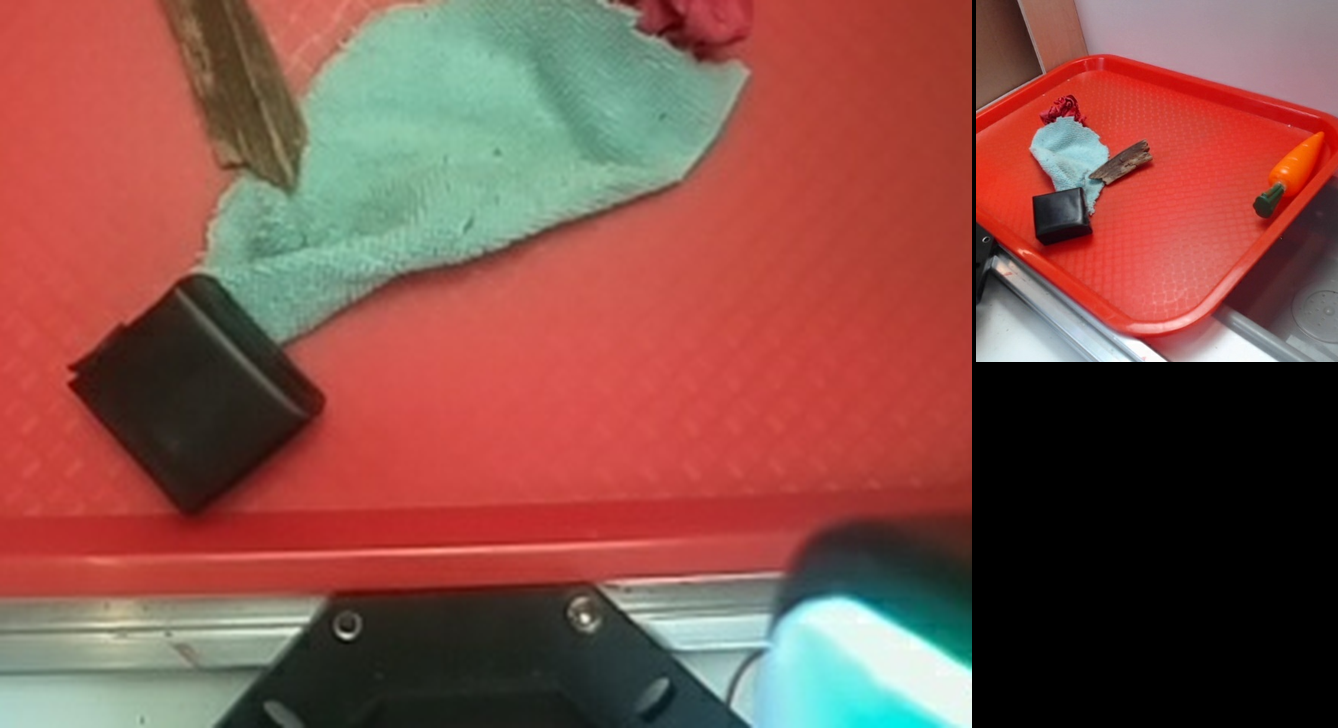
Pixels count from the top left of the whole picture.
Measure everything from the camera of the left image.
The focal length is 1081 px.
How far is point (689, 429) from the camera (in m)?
0.29
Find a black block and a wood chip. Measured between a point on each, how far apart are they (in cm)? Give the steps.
Black block: pixel (197, 392), depth ≈ 26.5 cm
Wood chip: pixel (230, 63), depth ≈ 28.0 cm
Offset across the image ≈ 8.5 cm
Depth offset = 28.0 − 26.5 = 1.5 cm
Straight-line distance = √(offset across the image² + depth offset²) = √(8.5² + 1.5²) = 8.6 cm
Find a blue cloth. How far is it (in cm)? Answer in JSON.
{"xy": [487, 141], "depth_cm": 28.3}
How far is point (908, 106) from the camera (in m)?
0.29
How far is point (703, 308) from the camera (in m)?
0.29
